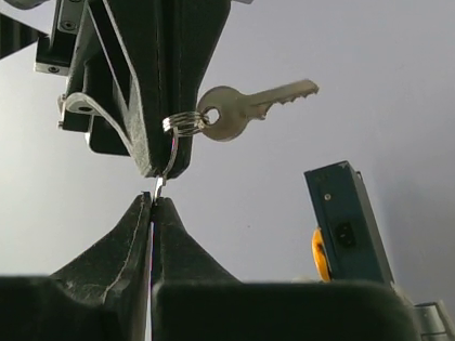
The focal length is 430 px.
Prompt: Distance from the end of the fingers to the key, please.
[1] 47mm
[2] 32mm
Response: 1

